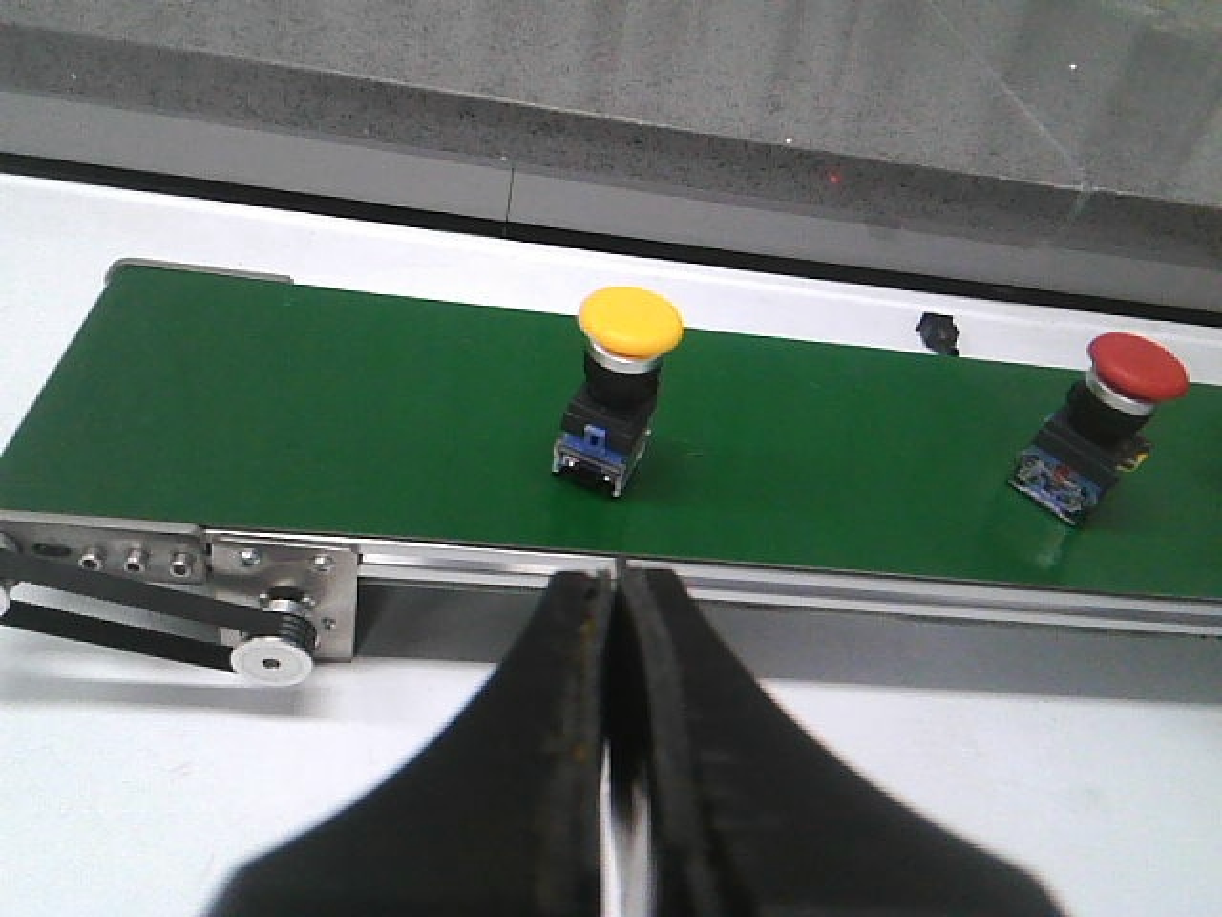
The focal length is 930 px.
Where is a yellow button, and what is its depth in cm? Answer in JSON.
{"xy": [634, 323], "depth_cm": 32.8}
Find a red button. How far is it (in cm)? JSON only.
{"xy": [1138, 367], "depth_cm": 37.1}
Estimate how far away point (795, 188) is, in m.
0.609
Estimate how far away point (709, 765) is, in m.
0.073
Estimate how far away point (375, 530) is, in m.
0.335
